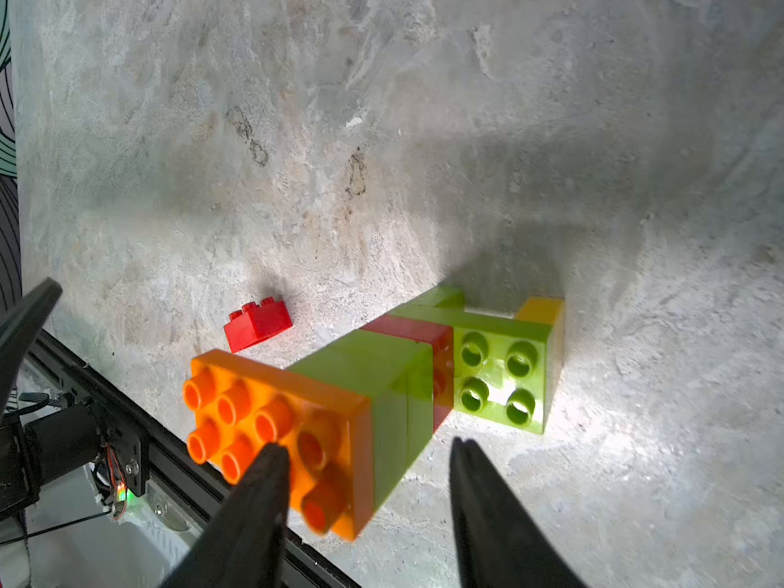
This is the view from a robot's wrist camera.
**Should the hand be moved left or right to match up with the lime green brick at 500,349?**
The lime green brick at 500,349 is positioned to the gripper's right.

**How far in front of the end effector tip, along its axis, is the lime green brick at 500,349, in mm?**
Depth-wise, along the approach, the lime green brick at 500,349 lies in front of the fingers by 40 mm.

